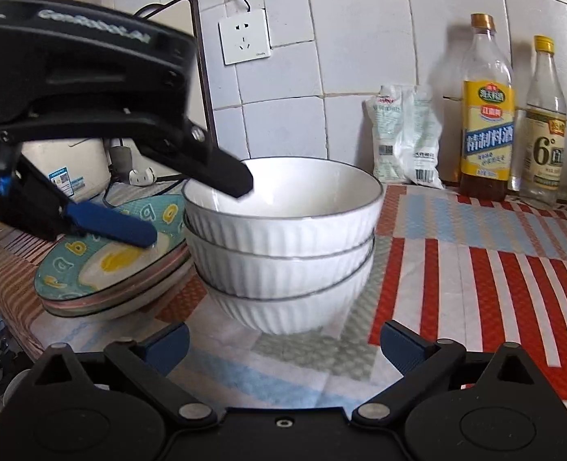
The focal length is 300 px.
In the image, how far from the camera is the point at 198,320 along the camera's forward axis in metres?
0.221

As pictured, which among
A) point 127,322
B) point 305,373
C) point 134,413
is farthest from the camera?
point 127,322

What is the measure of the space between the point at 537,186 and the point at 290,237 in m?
0.392

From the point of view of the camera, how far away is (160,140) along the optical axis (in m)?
0.092

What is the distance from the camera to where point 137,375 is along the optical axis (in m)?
0.065

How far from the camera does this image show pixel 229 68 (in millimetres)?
479

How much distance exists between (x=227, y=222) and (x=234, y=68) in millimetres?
450

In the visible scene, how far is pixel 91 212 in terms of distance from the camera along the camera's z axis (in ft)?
0.467

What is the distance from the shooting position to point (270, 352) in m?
0.187

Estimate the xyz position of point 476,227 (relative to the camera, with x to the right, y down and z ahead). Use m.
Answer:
(0.216, -0.008, 0.290)

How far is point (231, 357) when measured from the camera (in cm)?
18.6

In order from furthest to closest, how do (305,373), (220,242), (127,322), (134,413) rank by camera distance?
(127,322) → (305,373) → (220,242) → (134,413)

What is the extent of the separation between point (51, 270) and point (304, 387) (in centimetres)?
28.6

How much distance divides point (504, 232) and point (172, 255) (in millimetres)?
339

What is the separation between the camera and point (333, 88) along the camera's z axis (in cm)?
43.6

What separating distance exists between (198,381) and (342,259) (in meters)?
0.118

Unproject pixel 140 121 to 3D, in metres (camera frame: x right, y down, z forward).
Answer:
(-0.045, -0.035, 0.084)

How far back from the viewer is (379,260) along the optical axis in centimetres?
26.2

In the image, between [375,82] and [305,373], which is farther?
[375,82]

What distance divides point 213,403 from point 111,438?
0.132 metres

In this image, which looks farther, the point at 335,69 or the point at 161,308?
the point at 335,69

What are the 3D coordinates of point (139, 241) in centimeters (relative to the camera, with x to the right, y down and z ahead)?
(-8.4, 0.5, 16.4)

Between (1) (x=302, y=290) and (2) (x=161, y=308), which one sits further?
(2) (x=161, y=308)
